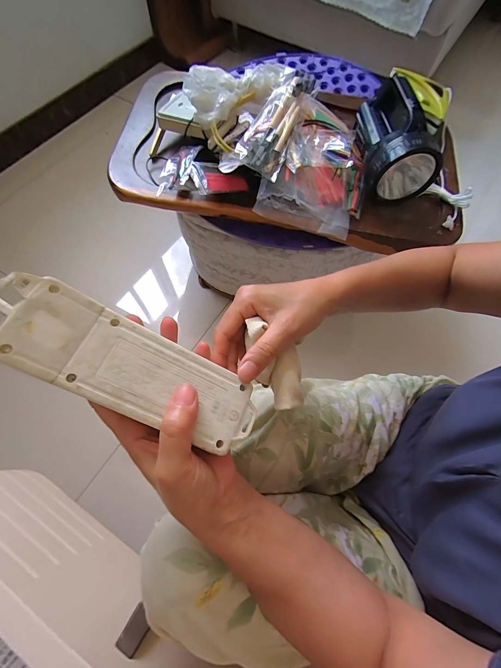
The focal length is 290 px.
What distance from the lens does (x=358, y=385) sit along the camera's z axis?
0.419 m

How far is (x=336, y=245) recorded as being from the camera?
540mm

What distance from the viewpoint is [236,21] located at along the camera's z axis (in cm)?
114.0

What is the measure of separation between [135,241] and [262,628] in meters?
2.023

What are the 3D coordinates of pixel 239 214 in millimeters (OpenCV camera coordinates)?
(-20, -208, 505)

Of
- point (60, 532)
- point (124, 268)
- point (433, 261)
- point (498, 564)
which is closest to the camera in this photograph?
point (498, 564)

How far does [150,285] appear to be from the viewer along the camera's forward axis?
2.155m

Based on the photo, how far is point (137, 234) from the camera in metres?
1.866

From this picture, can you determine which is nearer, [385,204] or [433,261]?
[433,261]

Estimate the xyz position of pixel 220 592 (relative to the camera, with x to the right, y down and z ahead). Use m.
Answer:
(-0.025, 0.209, 0.235)

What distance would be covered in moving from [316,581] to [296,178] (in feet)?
1.691

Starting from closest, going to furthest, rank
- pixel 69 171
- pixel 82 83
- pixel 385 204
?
pixel 385 204 < pixel 82 83 < pixel 69 171

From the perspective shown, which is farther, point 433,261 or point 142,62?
point 142,62

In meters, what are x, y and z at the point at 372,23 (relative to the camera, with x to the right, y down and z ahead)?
(0.376, -0.954, 0.891)

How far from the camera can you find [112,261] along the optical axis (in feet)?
6.456

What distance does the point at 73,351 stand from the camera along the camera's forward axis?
0.613ft

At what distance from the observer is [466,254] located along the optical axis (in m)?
0.325

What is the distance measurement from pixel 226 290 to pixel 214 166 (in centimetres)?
31.7

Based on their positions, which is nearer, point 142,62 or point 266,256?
point 266,256

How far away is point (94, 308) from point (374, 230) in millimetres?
474

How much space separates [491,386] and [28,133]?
1.360 metres

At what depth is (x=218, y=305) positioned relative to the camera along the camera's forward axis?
0.819 metres

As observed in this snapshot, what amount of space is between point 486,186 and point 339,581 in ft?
6.323
